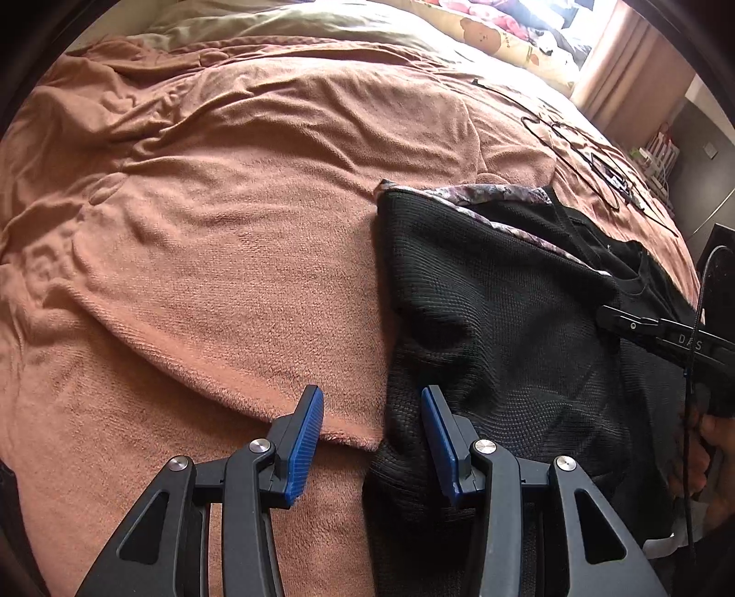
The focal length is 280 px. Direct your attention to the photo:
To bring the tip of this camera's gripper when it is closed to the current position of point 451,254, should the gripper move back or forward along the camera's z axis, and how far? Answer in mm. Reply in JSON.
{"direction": "forward", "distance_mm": 33}

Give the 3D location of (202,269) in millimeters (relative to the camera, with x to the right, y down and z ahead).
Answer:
(-102, -29, 149)

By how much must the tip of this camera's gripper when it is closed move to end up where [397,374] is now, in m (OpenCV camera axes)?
(0.014, -0.007, 0.003)

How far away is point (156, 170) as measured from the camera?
0.18m

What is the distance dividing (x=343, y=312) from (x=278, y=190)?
0.371ft

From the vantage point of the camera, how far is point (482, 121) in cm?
26.7

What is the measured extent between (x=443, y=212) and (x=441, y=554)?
0.19m

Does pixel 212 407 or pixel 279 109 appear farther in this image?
pixel 279 109

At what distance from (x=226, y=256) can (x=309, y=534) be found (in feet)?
0.53

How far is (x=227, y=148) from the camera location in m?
0.20

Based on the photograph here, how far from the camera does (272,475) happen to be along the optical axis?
0.223 feet

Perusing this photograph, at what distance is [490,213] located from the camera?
0.679 ft

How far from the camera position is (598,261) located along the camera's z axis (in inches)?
8.39

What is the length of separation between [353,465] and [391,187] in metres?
0.17

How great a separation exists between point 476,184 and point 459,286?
12.2cm

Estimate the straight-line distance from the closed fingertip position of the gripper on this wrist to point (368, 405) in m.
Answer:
0.008

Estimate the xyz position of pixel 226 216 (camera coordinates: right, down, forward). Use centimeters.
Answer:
(-9.9, -7.0, 16.9)

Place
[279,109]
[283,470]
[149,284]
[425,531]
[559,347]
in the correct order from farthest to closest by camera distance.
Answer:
1. [279,109]
2. [559,347]
3. [149,284]
4. [425,531]
5. [283,470]

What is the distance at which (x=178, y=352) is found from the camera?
4.61 inches

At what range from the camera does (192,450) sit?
0.332ft

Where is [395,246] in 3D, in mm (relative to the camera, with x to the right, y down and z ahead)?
(15, -39, 153)

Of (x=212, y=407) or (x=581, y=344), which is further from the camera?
(x=581, y=344)

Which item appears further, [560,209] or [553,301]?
[560,209]

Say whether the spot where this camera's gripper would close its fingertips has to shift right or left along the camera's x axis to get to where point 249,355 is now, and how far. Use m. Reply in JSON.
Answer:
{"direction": "left", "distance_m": 0.060}

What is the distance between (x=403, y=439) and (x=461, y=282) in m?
0.09

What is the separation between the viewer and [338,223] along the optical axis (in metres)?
0.18

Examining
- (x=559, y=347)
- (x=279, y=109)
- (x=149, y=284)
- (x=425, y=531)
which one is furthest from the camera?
(x=279, y=109)
